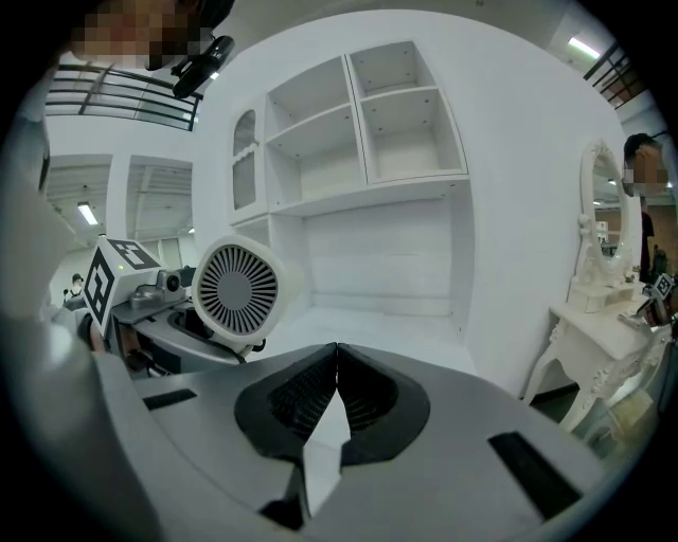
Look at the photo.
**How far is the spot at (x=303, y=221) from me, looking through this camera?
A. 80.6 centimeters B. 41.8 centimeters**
A.

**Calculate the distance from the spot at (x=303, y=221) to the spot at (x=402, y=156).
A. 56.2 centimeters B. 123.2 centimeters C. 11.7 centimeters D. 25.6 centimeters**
A.

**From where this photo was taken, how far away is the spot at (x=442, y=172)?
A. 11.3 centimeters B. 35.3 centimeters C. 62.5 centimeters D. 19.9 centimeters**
B.

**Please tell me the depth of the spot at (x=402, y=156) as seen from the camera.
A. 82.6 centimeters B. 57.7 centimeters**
B.

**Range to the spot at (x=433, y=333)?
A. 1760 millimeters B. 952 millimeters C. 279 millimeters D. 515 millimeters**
D.

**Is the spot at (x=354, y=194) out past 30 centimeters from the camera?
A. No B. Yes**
B.

